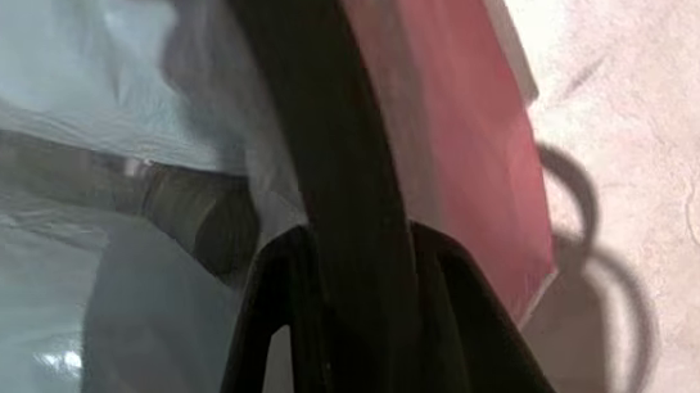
Could you tell me how far apart the surface at (x=587, y=238) and the surface at (x=574, y=384) really are? [cm]
7.8 cm

Could you tell me how far apart the surface at (x=694, y=39) and the surface at (x=699, y=369) really are? [cm]
16.1 cm

Could you tell me how far apart the surface at (x=645, y=337) and the surface at (x=567, y=12) really are? [cm]
16.2 cm

From where this photo was taken, how far away is the surface at (x=574, y=384)? [cm]
42.0 cm

How far into the scene is the surface at (x=567, y=12), counting from the camera? [cm]
37.8 cm

